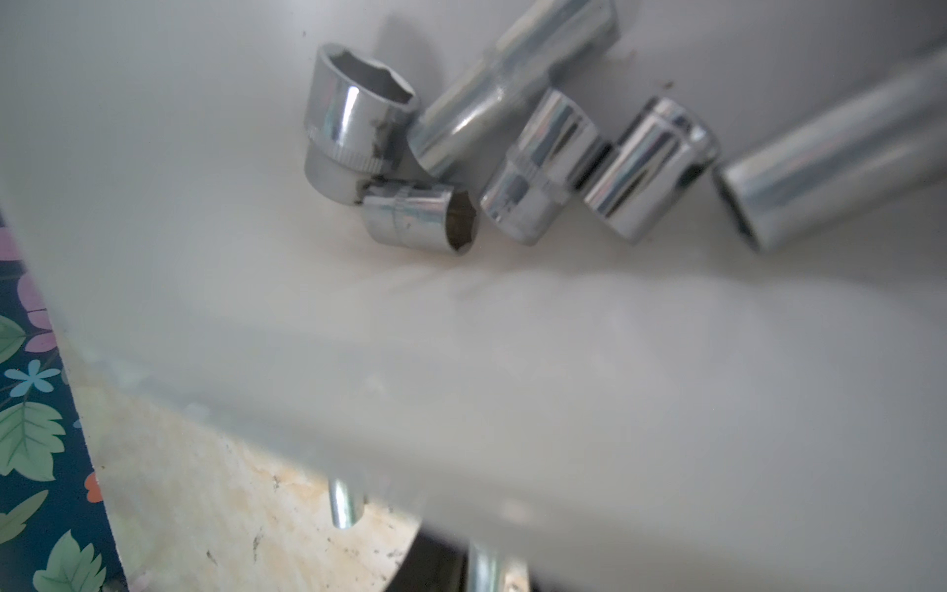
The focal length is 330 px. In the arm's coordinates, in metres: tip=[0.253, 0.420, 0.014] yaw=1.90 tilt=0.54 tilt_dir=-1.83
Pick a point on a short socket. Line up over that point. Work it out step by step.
Short socket: pixel (363, 101)
Spot straight below the gripper: (492, 472)
Error right in the picture ≈ -0.022 m
Error up in the picture ≈ 0.092 m
Picture right, in the arm's axes = (cos(yaw), sin(yaw)) = (cos(1.90), sin(1.90)) = (-0.323, 0.946)
Picture up, in the arm's axes = (-sin(yaw), cos(yaw)) = (-0.946, -0.323)
Move = error right × picture right + error up × picture up = -0.022 × (-0.323, 0.946) + 0.092 × (-0.946, -0.323) = (-0.080, -0.051) m
New position = tip + move = (0.253, 0.420) + (-0.080, -0.051) = (0.173, 0.369) m
Distance to move = √((-0.080)² + (-0.051)²) = 0.095 m
Lined up before moving (within 0.02 m)? 0.095 ≥ 0.02, so no
